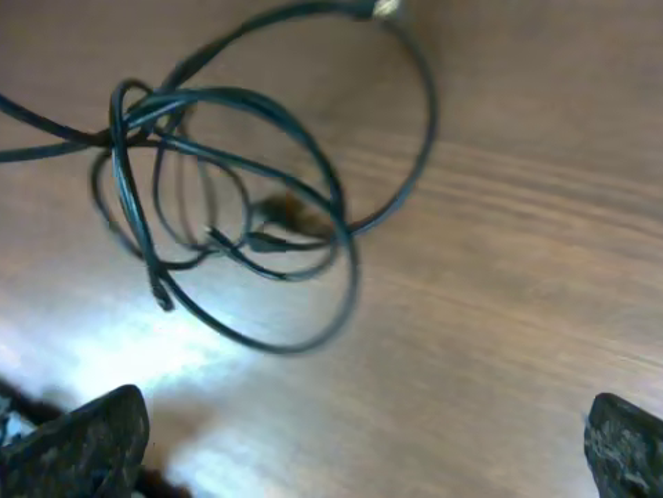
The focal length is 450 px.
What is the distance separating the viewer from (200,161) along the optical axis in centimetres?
42.9

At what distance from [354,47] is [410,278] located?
187 millimetres

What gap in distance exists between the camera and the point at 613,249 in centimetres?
25.8

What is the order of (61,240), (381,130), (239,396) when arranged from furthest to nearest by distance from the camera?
(61,240) → (239,396) → (381,130)

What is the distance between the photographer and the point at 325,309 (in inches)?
14.06

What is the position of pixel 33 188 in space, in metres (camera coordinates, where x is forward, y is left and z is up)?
(0.561, 0.352, 0.071)

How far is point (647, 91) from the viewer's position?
0.826ft

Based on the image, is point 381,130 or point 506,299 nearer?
point 506,299

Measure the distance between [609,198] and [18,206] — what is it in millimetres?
634

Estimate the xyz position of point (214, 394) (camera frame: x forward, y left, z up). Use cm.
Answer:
(41.2, 10.4, -13.1)

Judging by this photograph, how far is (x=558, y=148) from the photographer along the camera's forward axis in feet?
0.904

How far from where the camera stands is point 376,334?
13.20 inches

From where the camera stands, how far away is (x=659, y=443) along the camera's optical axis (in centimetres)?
6.9

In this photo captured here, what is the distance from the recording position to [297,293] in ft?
1.217

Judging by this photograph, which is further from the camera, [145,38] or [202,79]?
[145,38]

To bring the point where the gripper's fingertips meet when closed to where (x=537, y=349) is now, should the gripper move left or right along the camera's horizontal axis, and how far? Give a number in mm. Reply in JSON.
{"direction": "right", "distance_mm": 125}

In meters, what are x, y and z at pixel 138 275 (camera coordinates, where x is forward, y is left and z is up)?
(0.466, 0.191, -0.027)

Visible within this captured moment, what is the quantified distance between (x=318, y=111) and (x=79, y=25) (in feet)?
1.141

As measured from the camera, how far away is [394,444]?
32.6 centimetres

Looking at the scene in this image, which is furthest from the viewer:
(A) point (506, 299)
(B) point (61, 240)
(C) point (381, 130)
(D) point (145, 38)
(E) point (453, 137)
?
(B) point (61, 240)

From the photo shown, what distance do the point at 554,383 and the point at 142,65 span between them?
1.556 feet

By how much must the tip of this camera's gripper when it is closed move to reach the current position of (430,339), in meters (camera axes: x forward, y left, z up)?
(0.220, -0.062, -0.030)

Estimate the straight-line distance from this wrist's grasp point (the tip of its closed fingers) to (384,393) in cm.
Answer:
24.9

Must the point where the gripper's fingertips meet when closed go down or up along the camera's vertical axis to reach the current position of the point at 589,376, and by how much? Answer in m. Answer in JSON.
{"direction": "down", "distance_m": 0.044}

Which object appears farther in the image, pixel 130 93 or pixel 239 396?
pixel 130 93

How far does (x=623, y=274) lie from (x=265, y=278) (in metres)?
0.266

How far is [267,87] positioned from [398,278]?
7.98 inches
